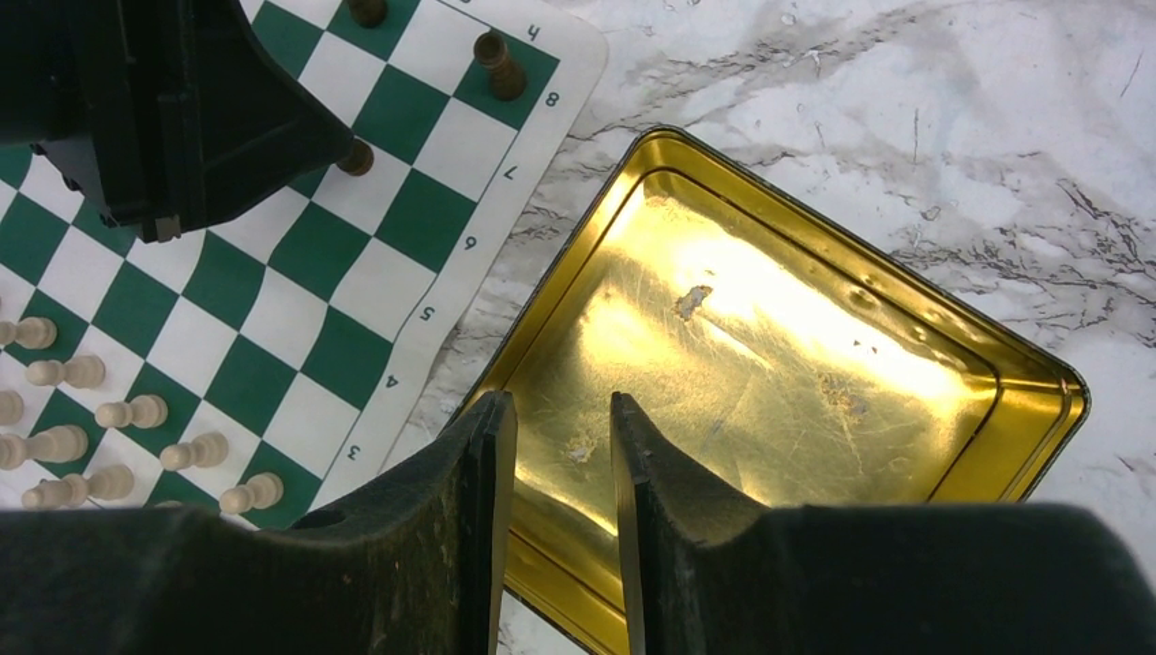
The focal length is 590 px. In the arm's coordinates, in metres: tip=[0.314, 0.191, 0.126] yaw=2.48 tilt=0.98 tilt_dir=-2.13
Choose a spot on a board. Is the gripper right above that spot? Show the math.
Board: pixel (274, 319)
Going straight down, the gripper lands at: (607, 399)
Gap right in the image ≈ -0.157 m
Gap up in the image ≈ 0.037 m
Image right, in the arm's axes = (cos(yaw), sin(yaw)) = (cos(2.48), sin(2.48)) = (-0.789, 0.614)
Image up, in the arm's axes = (-sin(yaw), cos(yaw)) = (-0.614, -0.789)
Move = gap right × image right + gap up × image up = -0.157 × (-0.789, 0.614) + 0.037 × (-0.614, -0.789) = (0.101, -0.126) m
Target = tip + move = (0.314, 0.191) + (0.101, -0.126) = (0.415, 0.065) m
Length of the move = √(0.101² + (-0.126)²) = 0.161 m
Lined up (within 0.02 m)? 0.161 ≥ 0.02, so no
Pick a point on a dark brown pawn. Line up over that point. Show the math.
Dark brown pawn: pixel (491, 53)
Going straight down, the gripper lands at: (607, 399)
Gap right in the image ≈ -0.041 m
Gap up in the image ≈ 0.139 m
Image right, in the arm's axes = (cos(yaw), sin(yaw)) = (cos(2.48), sin(2.48)) = (-0.789, 0.614)
Image up, in the arm's axes = (-sin(yaw), cos(yaw)) = (-0.614, -0.789)
Move = gap right × image right + gap up × image up = -0.041 × (-0.789, 0.614) + 0.139 × (-0.614, -0.789) = (-0.053, -0.135) m
Target = tip + move = (0.314, 0.191) + (-0.053, -0.135) = (0.261, 0.056) m
Length of the move = √((-0.053)² + (-0.135)²) = 0.145 m
Lined up before the move (within 0.02 m)? 0.145 ≥ 0.02, so no
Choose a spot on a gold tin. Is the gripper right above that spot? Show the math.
Gold tin: pixel (836, 385)
Going straight down, the gripper lands at: (607, 399)
Gap right in the image ≈ 0.094 m
Gap up in the image ≈ 0.005 m
Image right, in the arm's axes = (cos(yaw), sin(yaw)) = (cos(2.48), sin(2.48)) = (-0.789, 0.614)
Image up, in the arm's axes = (-sin(yaw), cos(yaw)) = (-0.614, -0.789)
Move = gap right × image right + gap up × image up = 0.094 × (-0.789, 0.614) + 0.005 × (-0.614, -0.789) = (-0.077, 0.054) m
Target = tip + move = (0.314, 0.191) + (-0.077, 0.054) = (0.237, 0.245) m
Length of the move = √((-0.077)² + 0.054²) = 0.094 m
Lined up (within 0.02 m)? 0.094 ≥ 0.02, so no
